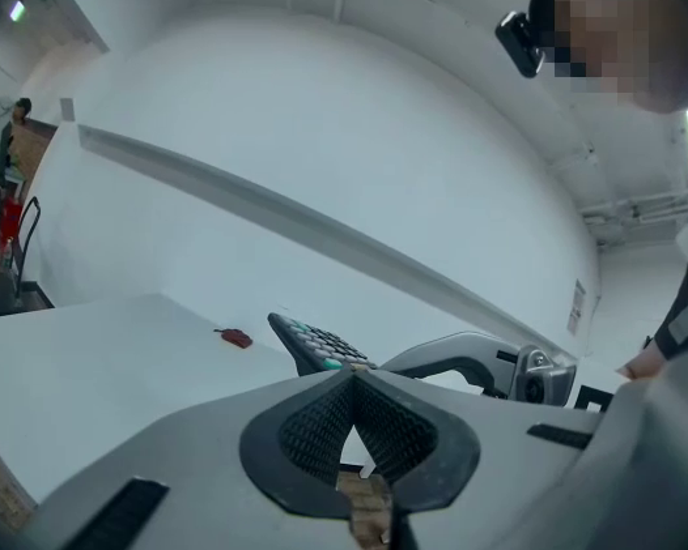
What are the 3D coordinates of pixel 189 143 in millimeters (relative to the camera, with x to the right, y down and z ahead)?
(-692, -591, 652)

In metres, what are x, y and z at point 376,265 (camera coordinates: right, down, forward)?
(0.140, -0.040, 0.852)

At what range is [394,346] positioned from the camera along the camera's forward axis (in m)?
0.90

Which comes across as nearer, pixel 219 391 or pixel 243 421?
pixel 243 421

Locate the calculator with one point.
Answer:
(315,340)

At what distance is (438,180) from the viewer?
79.8 centimetres

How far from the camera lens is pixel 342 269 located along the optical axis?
84.6 centimetres

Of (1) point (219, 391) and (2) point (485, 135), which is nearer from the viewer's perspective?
(1) point (219, 391)

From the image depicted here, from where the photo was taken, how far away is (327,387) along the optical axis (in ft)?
0.29

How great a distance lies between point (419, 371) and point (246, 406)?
0.420 ft

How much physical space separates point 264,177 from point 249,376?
76.2 centimetres

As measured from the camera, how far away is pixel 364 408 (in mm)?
94

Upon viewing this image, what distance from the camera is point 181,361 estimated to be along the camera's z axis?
0.49 m

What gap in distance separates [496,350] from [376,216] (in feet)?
2.36

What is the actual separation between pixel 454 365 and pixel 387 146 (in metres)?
0.90

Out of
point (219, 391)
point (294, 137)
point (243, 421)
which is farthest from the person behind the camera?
point (294, 137)

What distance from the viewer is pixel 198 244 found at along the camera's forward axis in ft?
2.57

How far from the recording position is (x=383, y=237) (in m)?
0.79
